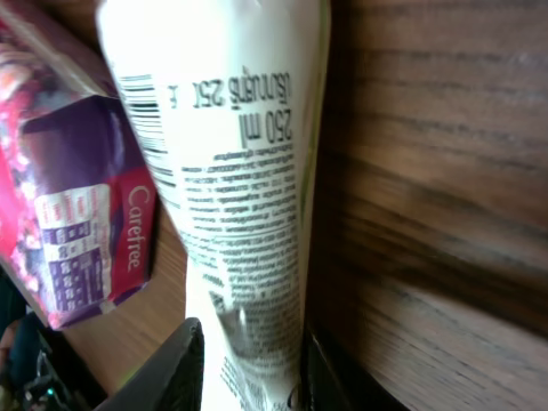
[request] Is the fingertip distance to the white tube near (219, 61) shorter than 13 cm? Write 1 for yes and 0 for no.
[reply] 1
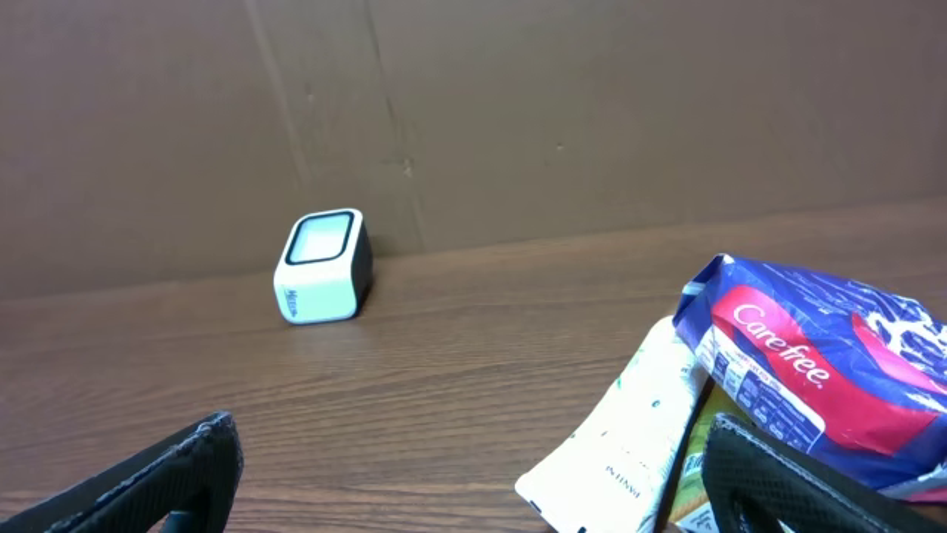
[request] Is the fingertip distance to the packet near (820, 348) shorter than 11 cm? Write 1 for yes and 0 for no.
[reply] 0
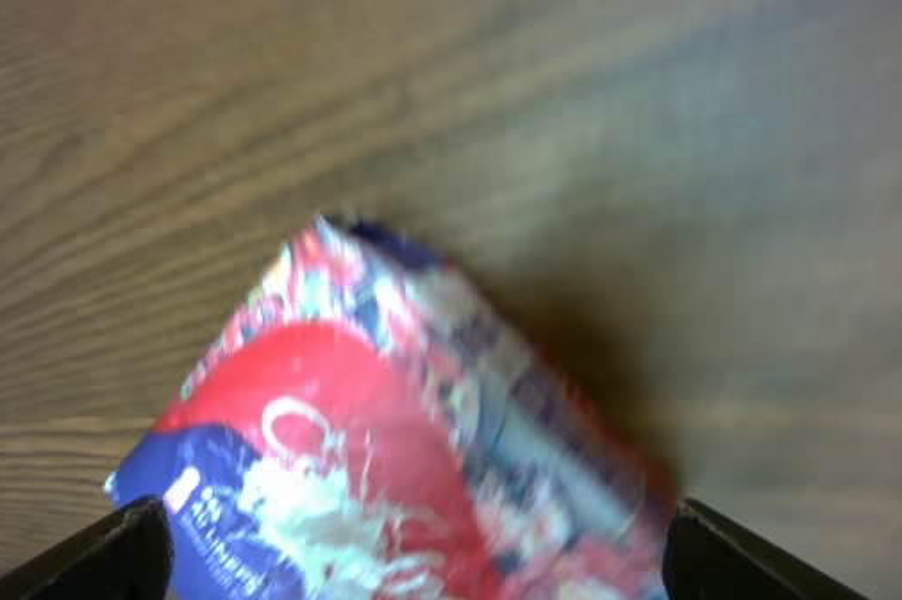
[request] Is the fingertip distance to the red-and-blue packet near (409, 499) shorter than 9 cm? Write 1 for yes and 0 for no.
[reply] 1
